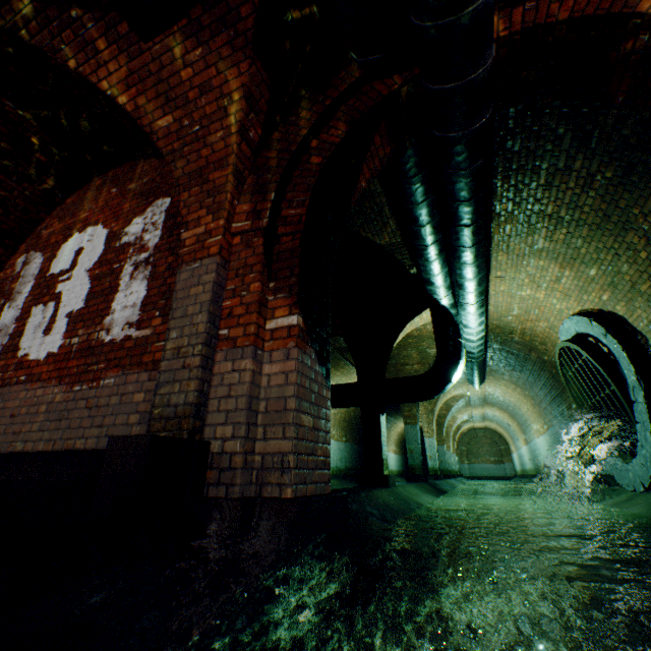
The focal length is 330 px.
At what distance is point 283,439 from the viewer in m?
2.21

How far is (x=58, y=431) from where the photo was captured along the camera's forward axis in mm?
3127

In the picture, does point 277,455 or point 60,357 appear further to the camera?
point 60,357

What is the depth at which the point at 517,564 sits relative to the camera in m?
2.88

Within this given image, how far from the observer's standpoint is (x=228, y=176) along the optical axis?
3080 mm

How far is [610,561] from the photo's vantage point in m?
2.96

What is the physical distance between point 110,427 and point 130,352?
27.5 inches

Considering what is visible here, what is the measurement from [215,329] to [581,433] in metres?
10.8

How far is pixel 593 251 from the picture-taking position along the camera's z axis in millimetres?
5289

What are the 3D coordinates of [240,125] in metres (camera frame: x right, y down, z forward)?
(-0.80, -1.89, 3.08)

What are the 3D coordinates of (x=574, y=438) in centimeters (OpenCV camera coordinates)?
(759, 346, 994)

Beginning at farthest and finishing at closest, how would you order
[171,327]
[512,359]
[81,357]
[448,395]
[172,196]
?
[448,395], [512,359], [172,196], [81,357], [171,327]

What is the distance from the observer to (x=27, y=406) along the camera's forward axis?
11.5 ft

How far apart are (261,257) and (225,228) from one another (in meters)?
0.52

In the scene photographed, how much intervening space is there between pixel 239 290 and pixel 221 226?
0.69 m

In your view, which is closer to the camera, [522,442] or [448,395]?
[448,395]

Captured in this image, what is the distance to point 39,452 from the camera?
2.97m

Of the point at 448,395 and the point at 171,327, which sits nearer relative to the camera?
the point at 171,327

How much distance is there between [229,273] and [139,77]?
2.34 meters

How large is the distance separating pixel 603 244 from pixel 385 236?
3407 millimetres

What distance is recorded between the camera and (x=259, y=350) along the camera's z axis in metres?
2.50

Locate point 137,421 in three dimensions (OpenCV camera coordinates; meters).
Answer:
(-1.59, 0.81, 2.75)

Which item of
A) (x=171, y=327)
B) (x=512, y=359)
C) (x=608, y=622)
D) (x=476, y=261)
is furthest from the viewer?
(x=512, y=359)
